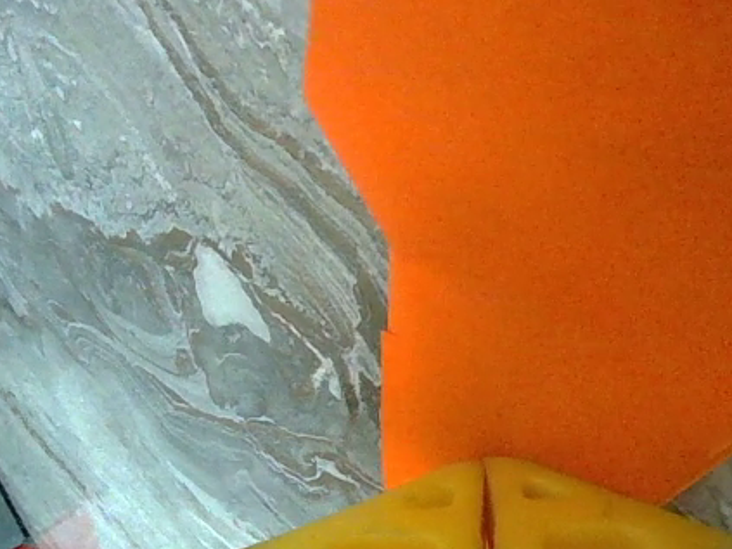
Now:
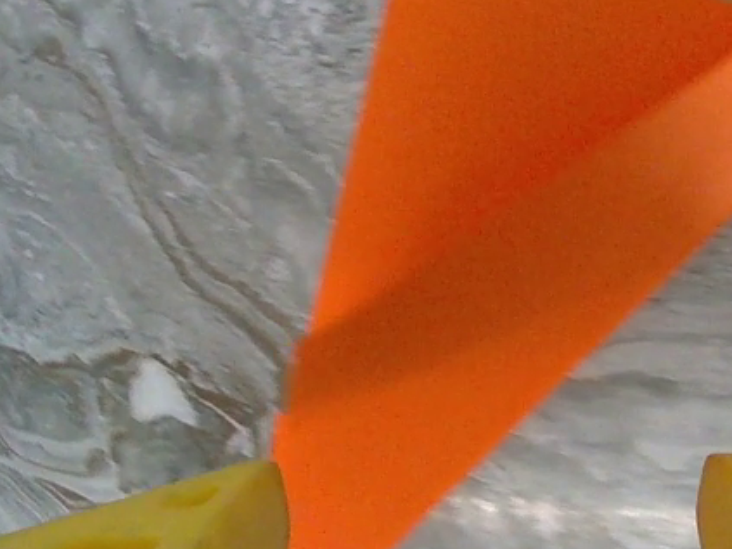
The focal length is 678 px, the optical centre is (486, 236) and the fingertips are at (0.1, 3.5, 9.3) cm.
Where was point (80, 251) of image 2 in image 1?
[104, 89]
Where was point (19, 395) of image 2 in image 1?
[102, 273]
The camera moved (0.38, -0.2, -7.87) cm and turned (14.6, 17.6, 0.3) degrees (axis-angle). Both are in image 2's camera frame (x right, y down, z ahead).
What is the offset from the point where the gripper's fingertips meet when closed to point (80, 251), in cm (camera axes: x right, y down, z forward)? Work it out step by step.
In image 1: (104, 89)
Lens distortion: small
Without the rotation = (104, 89) rotated by (-14.6, -17.6, -0.3) degrees = (-225, 253)
Shift in x = -225 − 80 = -305 px
Pixels from centre = -225 − 486 = -711 px
Depth = (focal length × move right − pixels from centre × move ahead) ÷ shift = (678 × 0.38 − (-711) × (-7.87)) ÷ (-305) = (257.64 − 5595.57) ÷ (-305) = -5337.93 ÷ (-305) = 17.5 cm
Right of the camera = (x − centre x) × depth ÷ focal length = (80 − 486) × 17.5 ÷ 678 = -10.5 cm
Down from the camera = (y − centre y) × depth ÷ focal length = (251 − 236) × 17.5 ÷ 678 = 0.4 cm
From the fingertips = (right, down, depth) − fingertips = (-10.5, 0.4, 17.5) − (0.1, 3.5, 9.3) = (-10.6, -3.1, 8.2) cm
Between the fingers? no
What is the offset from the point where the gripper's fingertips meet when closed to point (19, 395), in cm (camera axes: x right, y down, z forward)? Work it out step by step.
In image 1: (102, 273)
Lens distortion: small
Without the rotation = (102, 273) rotated by (-14.6, -17.6, -0.3) degrees = (-282, 496)
Shift in x = -282 − 19 = -301 px
Pixels from centre = -282 − 486 = -768 px
Depth = (focal length × move right − pixels from centre × move ahead) ÷ shift = (678 × 0.38 − (-768) × (-7.87)) ÷ (-301) = (257.64 − 6044.16) ÷ (-301) = -5786.52 ÷ (-301) = 19.2 cm
Right of the camera ≈ -13.4 cm
Down from the camera ≈ 4.6 cm
From the fingertips = (right, down, depth) − fingertips = (-13.4, 4.6, 19.2) − (0.1, 3.5, 9.3) = (-13.5, 1.1, 9.9) cm
Between the fingers? no
